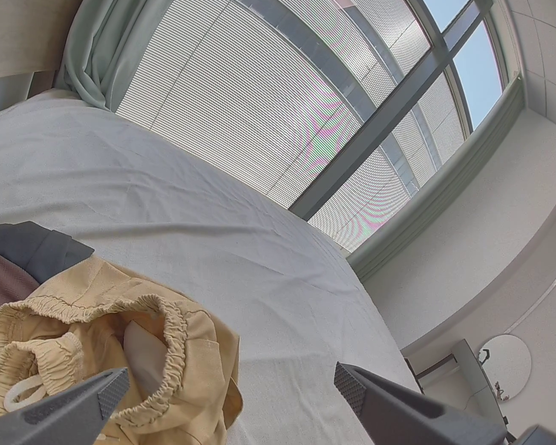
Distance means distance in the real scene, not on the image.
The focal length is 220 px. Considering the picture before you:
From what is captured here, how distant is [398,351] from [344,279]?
1.660 ft

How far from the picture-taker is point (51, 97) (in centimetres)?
49.1

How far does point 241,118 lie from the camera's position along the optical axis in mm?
1135

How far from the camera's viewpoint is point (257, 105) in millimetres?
1124

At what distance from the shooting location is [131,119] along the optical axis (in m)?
0.891

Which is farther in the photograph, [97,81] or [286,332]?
[97,81]

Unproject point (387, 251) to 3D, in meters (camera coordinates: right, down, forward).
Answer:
(1.020, 0.241, 2.003)

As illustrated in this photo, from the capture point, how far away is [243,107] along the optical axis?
3.621ft

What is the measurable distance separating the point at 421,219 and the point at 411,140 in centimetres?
73.3

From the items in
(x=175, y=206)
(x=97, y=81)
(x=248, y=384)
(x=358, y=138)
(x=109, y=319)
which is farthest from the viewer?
(x=358, y=138)

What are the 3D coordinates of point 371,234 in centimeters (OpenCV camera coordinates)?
(85.0, 9.2, 199.8)

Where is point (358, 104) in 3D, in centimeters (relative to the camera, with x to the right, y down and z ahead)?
(52.4, -74.6, 134.1)

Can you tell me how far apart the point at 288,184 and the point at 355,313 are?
913mm

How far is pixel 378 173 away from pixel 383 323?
1.033m

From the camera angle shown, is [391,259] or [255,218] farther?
[391,259]

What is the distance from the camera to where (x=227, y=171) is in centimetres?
127.9

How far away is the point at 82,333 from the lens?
12.0 centimetres

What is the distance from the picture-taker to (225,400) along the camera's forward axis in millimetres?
222

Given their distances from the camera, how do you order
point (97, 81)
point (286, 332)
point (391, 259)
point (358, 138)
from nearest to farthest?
point (286, 332) < point (97, 81) < point (358, 138) < point (391, 259)

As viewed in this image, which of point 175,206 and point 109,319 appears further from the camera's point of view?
point 175,206

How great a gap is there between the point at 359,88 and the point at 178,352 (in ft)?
5.204

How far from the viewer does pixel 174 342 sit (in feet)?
0.411

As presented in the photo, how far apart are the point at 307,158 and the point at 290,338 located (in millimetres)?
1192
